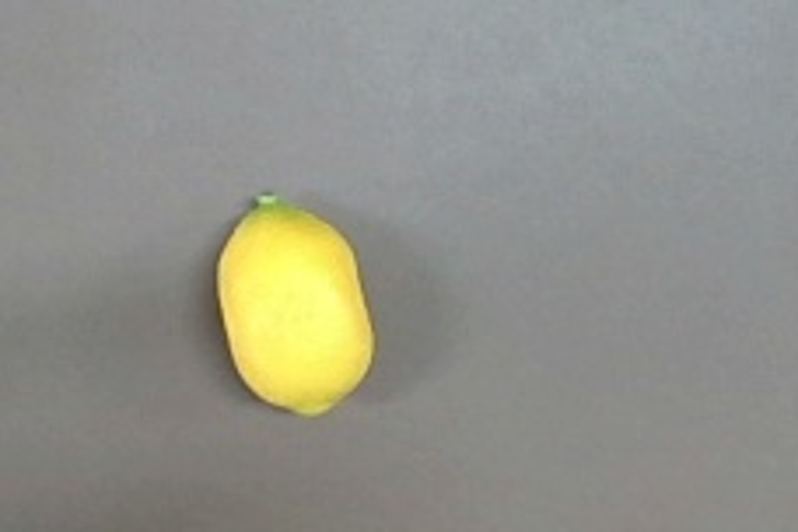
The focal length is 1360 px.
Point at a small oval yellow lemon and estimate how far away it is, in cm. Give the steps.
Position in the image: (295, 316)
Edges: (266, 193), (318, 411)
Apparent size = √((318 − 266)² + (411 − 193)²) = 224 px
Real size ≈ 9.2 cm
Distance from the camera = focal length × real size ÷ apparent size = 1360 × 9.2 ÷ 224 = 55.9 cm
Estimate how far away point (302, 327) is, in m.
0.54
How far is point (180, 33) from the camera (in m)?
0.57
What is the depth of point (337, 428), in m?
0.60
